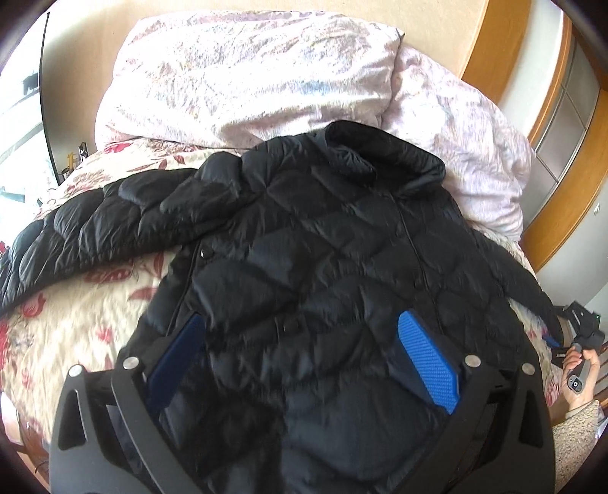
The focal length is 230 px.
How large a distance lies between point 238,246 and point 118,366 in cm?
17.4

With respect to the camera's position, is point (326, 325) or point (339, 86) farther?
point (339, 86)

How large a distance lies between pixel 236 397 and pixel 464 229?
445 millimetres

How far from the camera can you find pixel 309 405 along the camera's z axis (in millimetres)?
135

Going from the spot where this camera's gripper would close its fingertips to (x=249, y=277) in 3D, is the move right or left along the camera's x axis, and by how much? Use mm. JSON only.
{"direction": "left", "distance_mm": 47}

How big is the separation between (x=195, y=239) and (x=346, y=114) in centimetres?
32.5

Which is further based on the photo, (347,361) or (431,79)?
(431,79)

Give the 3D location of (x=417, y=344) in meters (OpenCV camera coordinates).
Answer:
(0.052, 0.043, 0.089)

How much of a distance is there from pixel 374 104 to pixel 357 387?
44.5 centimetres

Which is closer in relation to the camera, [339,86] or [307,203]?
[307,203]

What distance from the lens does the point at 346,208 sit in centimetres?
31.6

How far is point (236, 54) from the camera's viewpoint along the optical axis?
30.8cm

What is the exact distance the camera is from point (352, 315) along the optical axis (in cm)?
19.3

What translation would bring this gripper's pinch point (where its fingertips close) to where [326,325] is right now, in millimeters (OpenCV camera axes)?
(19, 27, 52)

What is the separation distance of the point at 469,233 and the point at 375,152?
24.3 cm

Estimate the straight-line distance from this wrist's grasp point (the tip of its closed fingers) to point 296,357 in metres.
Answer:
0.051

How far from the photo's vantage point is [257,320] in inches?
6.78

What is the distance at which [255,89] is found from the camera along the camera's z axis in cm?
34.1

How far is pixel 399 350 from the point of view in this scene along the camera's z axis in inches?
6.74

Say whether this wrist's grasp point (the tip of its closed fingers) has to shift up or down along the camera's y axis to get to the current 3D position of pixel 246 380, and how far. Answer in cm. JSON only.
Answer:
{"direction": "down", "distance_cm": 5.8}

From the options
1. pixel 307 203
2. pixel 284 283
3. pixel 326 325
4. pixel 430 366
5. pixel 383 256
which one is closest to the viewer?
pixel 430 366

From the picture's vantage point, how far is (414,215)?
0.355 meters

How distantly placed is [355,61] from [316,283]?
1.326 feet

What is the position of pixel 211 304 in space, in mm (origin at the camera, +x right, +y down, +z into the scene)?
(-72, 43, 169)

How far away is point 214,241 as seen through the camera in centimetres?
22.4

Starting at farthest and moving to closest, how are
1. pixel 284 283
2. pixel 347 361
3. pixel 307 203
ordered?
pixel 307 203, pixel 284 283, pixel 347 361

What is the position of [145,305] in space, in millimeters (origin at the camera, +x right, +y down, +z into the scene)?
(-144, 52, 173)
